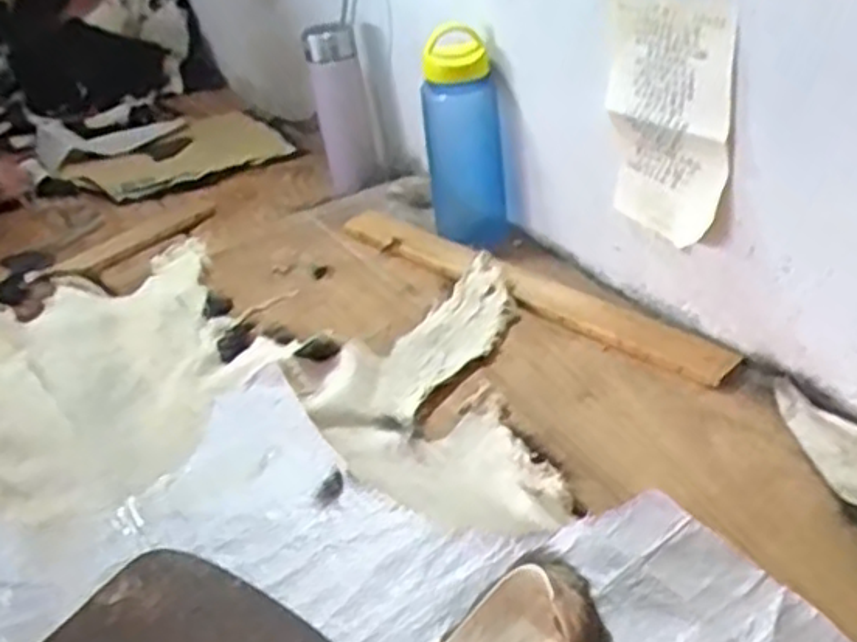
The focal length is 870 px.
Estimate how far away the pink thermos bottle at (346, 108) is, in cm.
120.8
